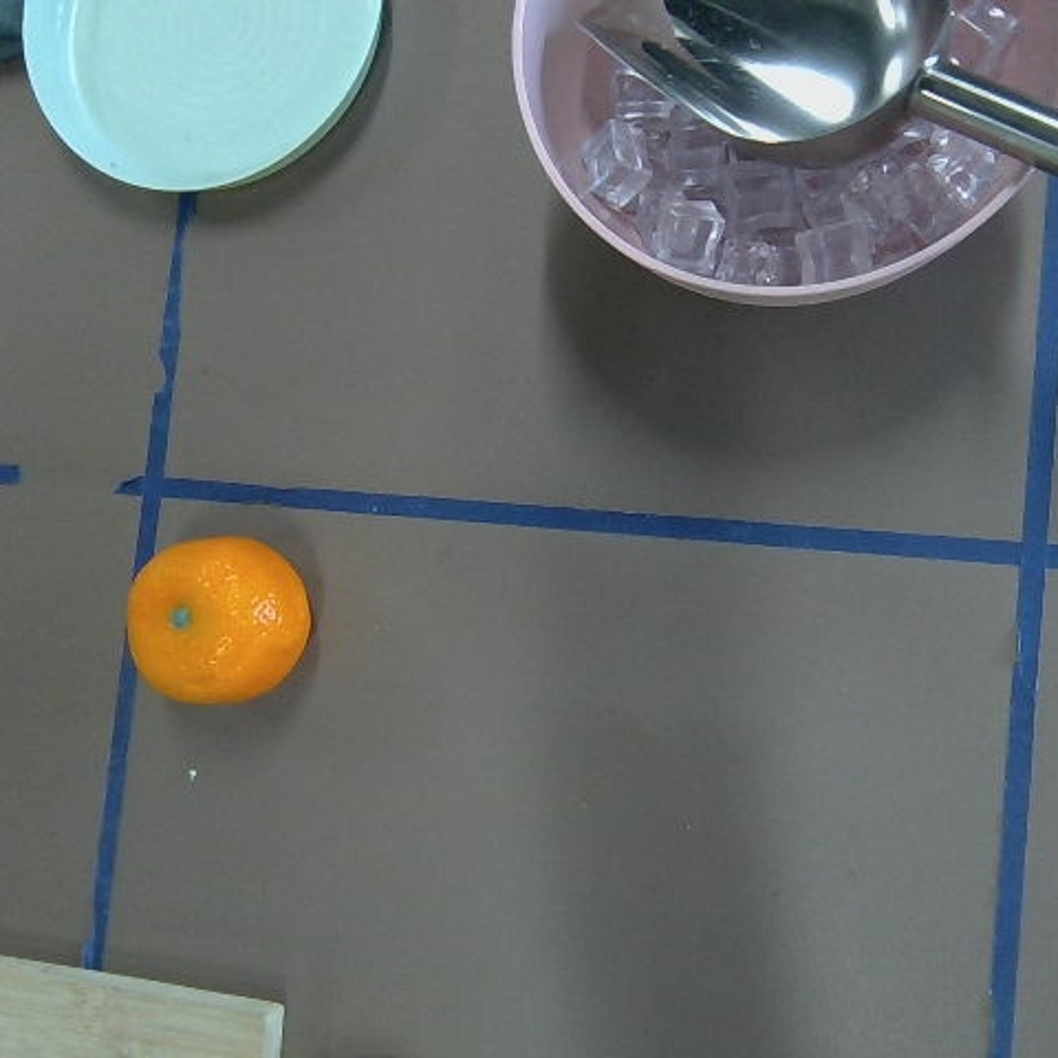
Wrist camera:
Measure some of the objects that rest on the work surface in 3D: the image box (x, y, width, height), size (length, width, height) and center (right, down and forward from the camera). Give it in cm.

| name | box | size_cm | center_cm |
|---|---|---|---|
| orange tangerine | [128, 536, 183, 169] | [6.9, 6.7, 5.5] | [-12.8, 4.0, 46.1] |

